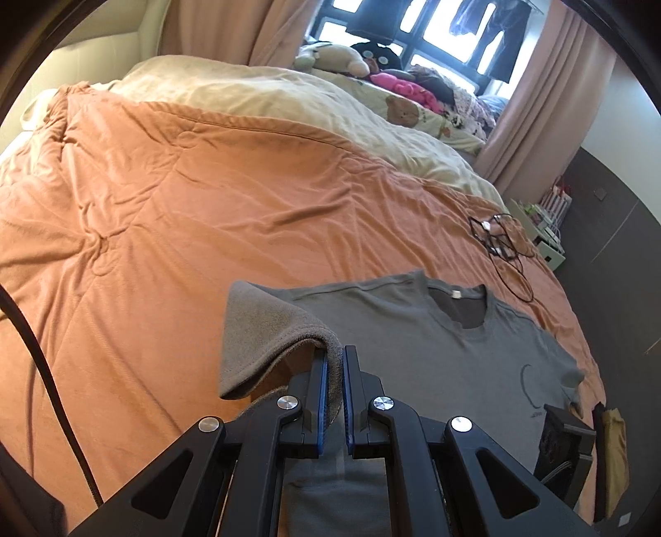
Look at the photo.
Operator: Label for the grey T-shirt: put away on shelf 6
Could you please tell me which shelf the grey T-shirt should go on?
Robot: Shelf 6
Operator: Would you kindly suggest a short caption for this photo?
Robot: Robot gripper handling clothing on a bed
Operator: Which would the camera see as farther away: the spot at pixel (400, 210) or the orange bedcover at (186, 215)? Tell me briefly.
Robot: The spot at pixel (400, 210) sits farther back.
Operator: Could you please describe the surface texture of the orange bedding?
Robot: The orange bedding looks soft and wrinkled, with creases running across it.
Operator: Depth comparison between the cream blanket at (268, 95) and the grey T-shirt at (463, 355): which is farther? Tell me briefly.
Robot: The cream blanket.
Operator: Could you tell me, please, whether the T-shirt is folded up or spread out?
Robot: The T-shirt is mostly spread out, with its neckline and shoulders laid open on the bed.
